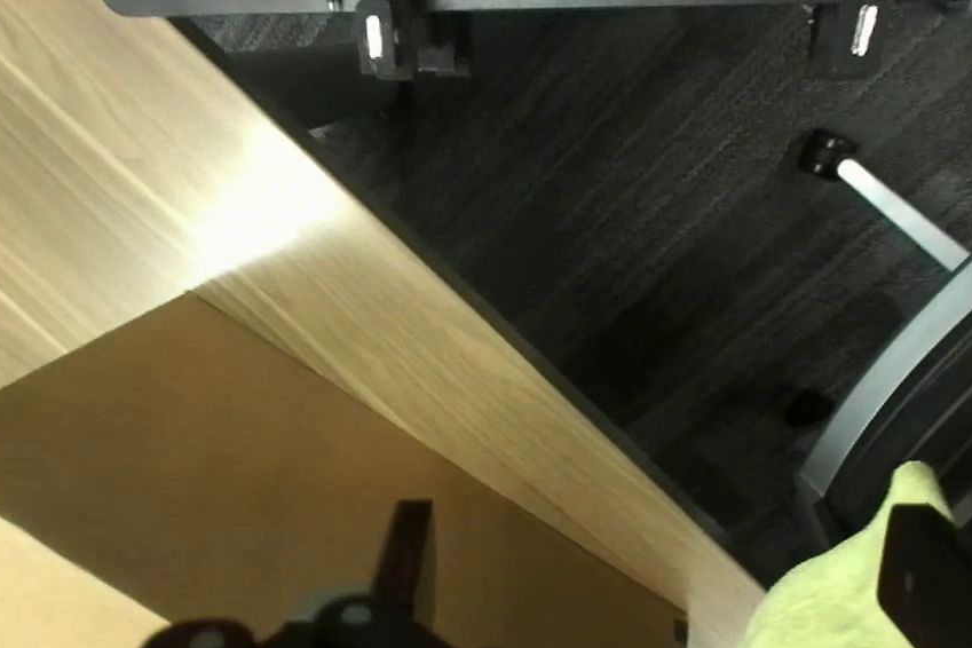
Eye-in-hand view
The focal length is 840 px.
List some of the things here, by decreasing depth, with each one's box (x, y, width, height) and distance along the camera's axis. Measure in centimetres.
- black plastic object: [799, 129, 60, 52], 112.6 cm
- black plastic object: [356, 0, 116, 81], 41.7 cm

